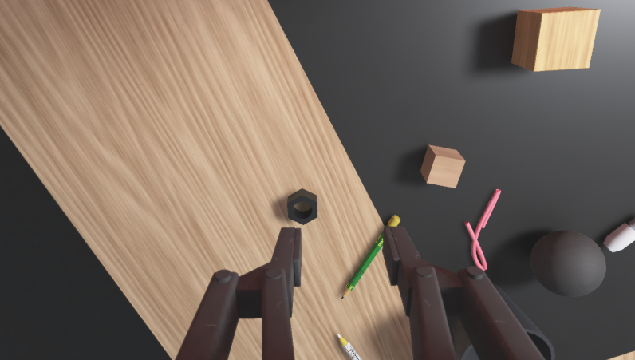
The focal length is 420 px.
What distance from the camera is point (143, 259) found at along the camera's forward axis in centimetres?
40.5

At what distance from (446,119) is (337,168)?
98 millimetres

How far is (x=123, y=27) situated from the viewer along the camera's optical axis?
1.044ft

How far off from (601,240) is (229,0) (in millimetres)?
386

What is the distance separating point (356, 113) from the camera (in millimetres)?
345

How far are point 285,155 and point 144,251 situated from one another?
0.549 ft

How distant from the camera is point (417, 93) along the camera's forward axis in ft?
1.11

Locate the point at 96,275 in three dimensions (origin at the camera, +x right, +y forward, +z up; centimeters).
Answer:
(-77.8, 149.4, -33.8)

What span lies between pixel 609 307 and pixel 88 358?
1.80 metres

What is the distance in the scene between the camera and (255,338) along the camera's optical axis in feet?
1.46

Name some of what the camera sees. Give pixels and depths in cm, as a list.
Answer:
- ball (568, 263): 34.5 cm
- plug (626, 233): 37.5 cm
- block (442, 166): 33.7 cm
- nut (302, 215): 37.6 cm
- pencil (368, 258): 39.3 cm
- pen (353, 355): 44.3 cm

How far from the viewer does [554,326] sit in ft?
1.43

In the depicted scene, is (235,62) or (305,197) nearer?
(235,62)

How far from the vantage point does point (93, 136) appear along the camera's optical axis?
13.92 inches

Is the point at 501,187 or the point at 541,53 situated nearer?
the point at 541,53

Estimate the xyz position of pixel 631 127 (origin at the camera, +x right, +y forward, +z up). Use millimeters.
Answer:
(257, 349, 43)

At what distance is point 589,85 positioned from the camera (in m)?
0.33
